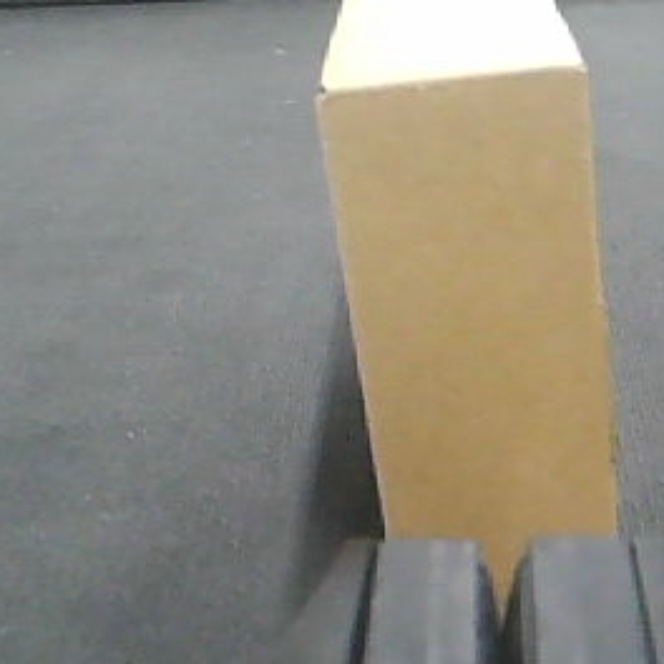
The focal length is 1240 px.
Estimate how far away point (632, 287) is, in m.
0.494
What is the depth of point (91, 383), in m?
0.436
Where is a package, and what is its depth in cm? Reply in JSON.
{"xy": [471, 257], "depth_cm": 24.5}
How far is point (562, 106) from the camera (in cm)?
23.5
